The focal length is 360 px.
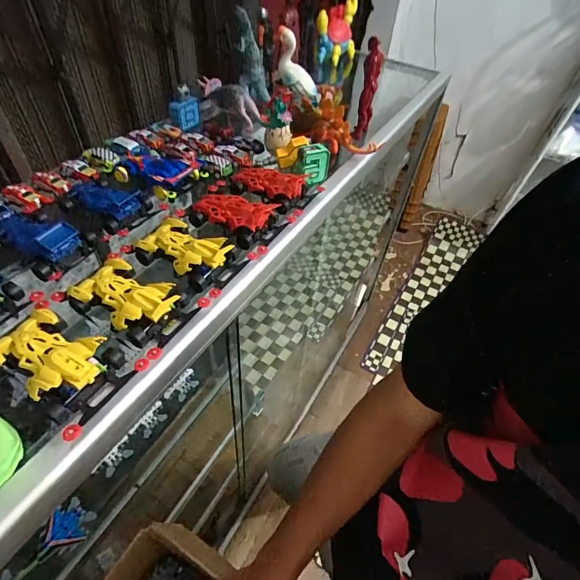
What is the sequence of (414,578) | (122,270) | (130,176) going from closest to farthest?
(414,578), (122,270), (130,176)

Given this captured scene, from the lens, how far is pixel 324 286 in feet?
6.42

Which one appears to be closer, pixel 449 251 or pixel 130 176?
pixel 130 176

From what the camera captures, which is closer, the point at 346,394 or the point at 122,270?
the point at 122,270

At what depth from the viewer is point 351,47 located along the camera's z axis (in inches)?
43.90

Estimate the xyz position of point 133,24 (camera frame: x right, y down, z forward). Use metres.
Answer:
(-0.373, -0.631, 0.866)

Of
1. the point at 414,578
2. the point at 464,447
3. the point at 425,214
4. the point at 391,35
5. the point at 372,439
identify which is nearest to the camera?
the point at 464,447

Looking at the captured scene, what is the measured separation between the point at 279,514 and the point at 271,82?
130.0cm

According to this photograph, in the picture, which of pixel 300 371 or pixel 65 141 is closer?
pixel 65 141

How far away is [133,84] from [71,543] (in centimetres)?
100.7

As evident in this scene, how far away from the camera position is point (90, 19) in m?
0.78

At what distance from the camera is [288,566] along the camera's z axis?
0.39 meters

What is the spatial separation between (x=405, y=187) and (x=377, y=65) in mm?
1771

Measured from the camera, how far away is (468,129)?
2.19m

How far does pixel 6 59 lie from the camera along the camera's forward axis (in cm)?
67.5

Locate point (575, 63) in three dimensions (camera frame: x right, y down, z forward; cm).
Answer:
(151.7, -120.4, 193.3)

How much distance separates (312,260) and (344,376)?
71.9 cm

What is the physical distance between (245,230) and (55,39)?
65.2cm

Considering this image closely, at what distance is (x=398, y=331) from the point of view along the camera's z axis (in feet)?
5.91

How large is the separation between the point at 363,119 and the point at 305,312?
1217mm

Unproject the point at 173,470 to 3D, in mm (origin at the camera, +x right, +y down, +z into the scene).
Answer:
(-367, 569, 1150)

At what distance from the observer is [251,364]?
159.5 centimetres

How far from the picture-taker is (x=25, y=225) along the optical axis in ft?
1.49
